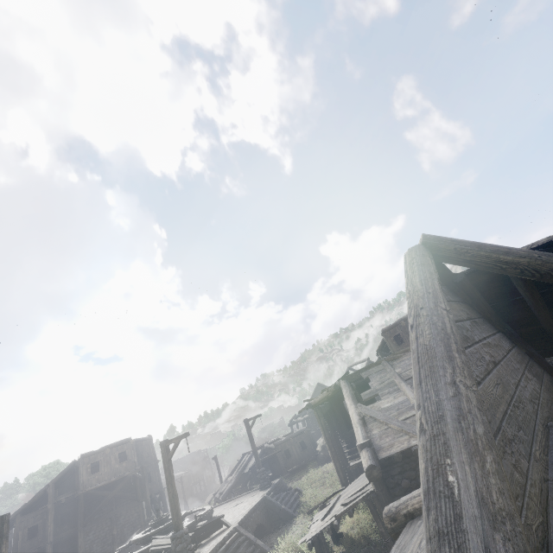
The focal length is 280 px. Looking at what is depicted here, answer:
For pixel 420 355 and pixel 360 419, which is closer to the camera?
pixel 420 355

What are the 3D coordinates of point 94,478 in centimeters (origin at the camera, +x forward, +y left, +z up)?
(2630, 1730, -1919)

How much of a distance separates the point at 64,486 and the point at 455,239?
45.2 meters

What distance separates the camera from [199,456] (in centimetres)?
7369

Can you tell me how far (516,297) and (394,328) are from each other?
21.8 m

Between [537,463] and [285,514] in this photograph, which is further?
[285,514]

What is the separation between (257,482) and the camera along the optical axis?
3033 cm

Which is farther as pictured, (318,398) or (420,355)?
(318,398)

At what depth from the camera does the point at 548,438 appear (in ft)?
11.0

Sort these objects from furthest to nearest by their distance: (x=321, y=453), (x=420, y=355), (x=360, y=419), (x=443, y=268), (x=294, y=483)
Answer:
(x=321, y=453) → (x=294, y=483) → (x=360, y=419) → (x=443, y=268) → (x=420, y=355)

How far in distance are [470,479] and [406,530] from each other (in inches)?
148

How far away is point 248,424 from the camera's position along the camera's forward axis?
22047 mm

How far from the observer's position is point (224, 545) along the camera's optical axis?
40.7ft

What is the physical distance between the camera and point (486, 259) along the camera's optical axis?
4461mm

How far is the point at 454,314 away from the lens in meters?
4.22

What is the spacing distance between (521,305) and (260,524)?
18.1 metres

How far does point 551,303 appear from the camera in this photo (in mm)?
5312

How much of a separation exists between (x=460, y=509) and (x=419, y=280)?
271 centimetres

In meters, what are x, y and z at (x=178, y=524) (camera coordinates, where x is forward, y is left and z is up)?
(11.84, 4.20, -10.64)

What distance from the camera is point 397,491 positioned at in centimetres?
941

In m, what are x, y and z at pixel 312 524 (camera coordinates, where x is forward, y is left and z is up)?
(10.77, -1.40, -9.65)

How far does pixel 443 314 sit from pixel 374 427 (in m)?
10.1

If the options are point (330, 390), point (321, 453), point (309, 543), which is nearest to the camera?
point (309, 543)
